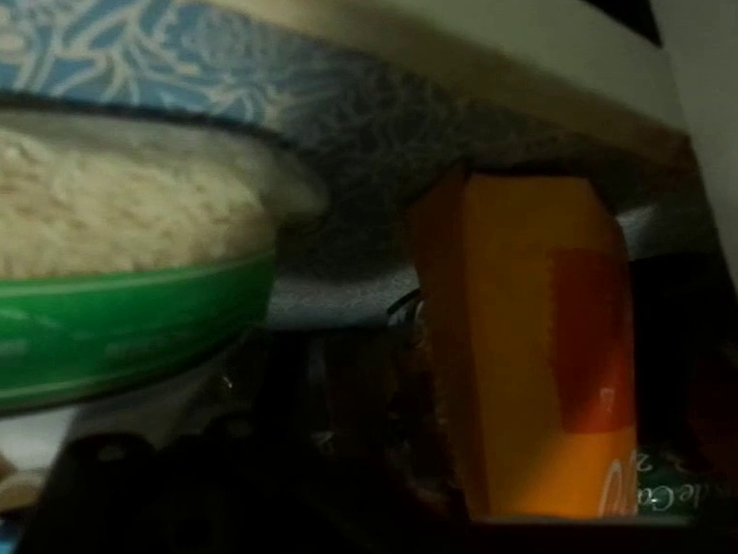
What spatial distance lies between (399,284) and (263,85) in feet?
0.580

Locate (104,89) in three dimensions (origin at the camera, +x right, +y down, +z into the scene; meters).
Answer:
(-0.038, -0.027, 0.102)

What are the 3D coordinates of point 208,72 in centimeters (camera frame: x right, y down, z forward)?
(-2.4, -3.0, 10.4)

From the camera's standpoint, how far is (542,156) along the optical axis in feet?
0.553

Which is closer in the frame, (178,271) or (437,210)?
(178,271)

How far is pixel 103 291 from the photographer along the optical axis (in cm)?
10.2

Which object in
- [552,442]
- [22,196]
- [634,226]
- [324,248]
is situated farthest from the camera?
[634,226]

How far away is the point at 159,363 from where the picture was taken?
0.117m

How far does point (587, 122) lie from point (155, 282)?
0.097 meters

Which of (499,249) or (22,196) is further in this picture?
(499,249)

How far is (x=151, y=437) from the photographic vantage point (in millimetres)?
126

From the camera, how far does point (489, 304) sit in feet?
0.525

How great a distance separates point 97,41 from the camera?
0.300 ft

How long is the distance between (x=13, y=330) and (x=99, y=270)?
0.014 meters

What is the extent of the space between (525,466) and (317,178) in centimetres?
7.8

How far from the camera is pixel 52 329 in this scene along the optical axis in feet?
0.324

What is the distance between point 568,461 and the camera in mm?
161

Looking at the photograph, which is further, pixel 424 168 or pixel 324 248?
pixel 324 248

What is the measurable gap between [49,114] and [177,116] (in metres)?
0.020

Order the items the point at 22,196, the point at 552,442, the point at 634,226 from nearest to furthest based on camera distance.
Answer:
the point at 22,196 → the point at 552,442 → the point at 634,226

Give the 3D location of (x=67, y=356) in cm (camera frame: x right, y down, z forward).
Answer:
(-4.4, 1.2, 10.3)

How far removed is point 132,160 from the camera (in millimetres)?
103
